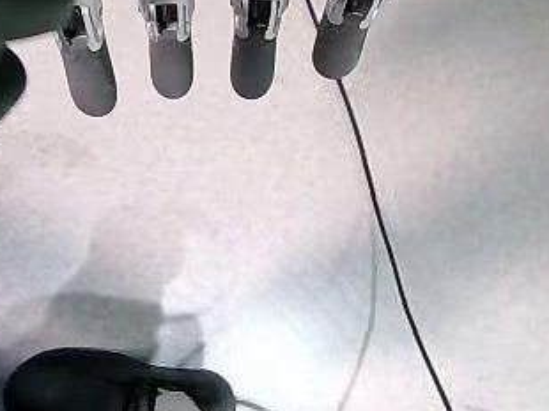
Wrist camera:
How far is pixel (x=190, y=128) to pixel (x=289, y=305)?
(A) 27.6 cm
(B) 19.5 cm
B
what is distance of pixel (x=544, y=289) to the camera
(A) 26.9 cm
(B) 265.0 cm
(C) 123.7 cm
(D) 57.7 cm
D
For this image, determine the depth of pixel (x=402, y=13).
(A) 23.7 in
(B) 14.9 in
A
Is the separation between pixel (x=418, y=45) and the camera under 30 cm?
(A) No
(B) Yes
A
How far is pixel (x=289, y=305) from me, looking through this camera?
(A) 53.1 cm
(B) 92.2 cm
A
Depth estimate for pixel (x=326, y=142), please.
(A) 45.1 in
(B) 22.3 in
B
